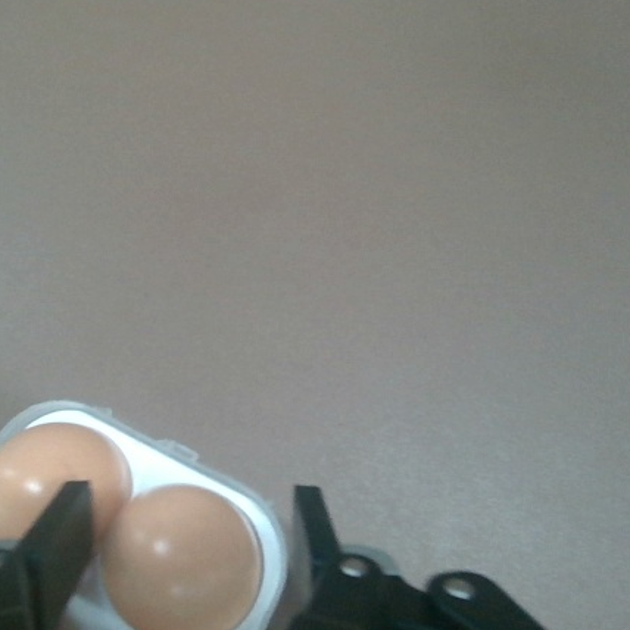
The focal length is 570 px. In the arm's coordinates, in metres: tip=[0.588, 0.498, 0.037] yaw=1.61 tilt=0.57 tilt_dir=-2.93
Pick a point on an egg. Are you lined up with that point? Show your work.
Egg: at (184, 561)
Where the gripper would land: (194, 518)
Error right in the image ≈ 0.000 m
Error up in the image ≈ -0.012 m
Image right, in the arm's axes = (cos(yaw), sin(yaw)) = (cos(1.61), sin(1.61)) = (-0.039, 0.999)
Image up, in the arm's axes = (-sin(yaw), cos(yaw)) = (-0.999, -0.039)
Move = error right × image right + error up × image up = 0.000 × (-0.039, 0.999) + (-0.012) × (-0.999, -0.039) = (0.012, 0.000) m
New position = tip + move = (0.588, 0.498) + (0.012, 0.000) = (0.600, 0.498) m
Distance to move = √(0.012² + 0.000²) = 0.012 m
Lined up (within 0.02 m)? 0.012 < 0.02, so yes
